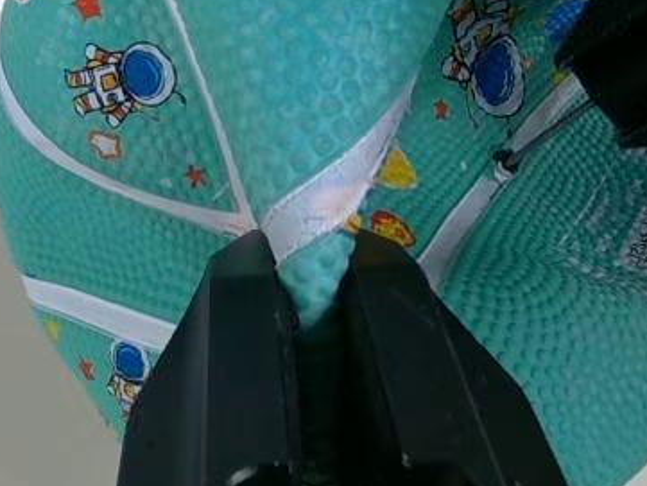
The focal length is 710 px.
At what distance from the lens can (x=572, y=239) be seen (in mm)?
134

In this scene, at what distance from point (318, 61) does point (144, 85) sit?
0.038 m

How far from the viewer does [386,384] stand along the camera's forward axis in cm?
6.8

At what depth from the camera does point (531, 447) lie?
0.219 ft

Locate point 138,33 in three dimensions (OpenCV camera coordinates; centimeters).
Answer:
(-2.8, -3.2, 10.3)

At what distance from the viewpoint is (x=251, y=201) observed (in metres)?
0.081

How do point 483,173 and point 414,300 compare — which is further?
point 483,173

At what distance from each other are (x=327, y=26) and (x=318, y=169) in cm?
1.7

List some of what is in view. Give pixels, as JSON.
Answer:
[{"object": "needle", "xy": [540, 131]}]

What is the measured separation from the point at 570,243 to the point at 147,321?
0.076 m

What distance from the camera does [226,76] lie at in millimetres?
82

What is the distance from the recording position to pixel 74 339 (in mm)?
132

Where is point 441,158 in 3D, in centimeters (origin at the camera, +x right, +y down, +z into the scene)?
(2.1, -1.5, 13.1)

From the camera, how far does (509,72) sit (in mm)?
144

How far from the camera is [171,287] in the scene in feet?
0.376

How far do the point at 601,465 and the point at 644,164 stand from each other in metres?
0.061

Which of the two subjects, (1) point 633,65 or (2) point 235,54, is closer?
(2) point 235,54

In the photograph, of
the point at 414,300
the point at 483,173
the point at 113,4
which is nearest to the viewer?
the point at 414,300
